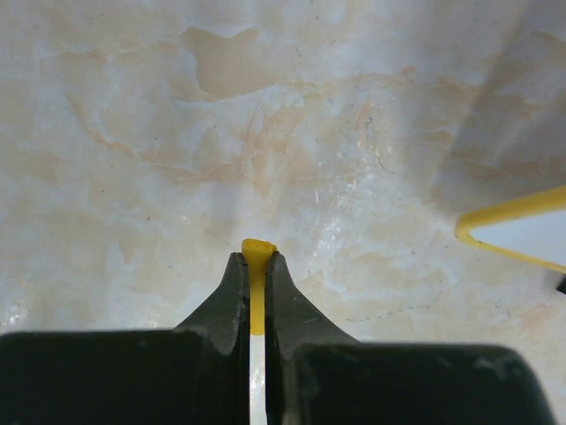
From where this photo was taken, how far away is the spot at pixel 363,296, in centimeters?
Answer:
21.8 centimeters
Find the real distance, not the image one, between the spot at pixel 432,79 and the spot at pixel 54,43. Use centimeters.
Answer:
16.2 centimeters
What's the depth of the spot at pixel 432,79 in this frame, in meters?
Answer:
0.174 meters
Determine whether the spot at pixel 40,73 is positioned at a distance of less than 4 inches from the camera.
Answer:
no
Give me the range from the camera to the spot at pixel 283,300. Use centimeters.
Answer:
9.7 centimeters
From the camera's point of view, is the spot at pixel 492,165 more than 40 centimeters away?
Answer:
no
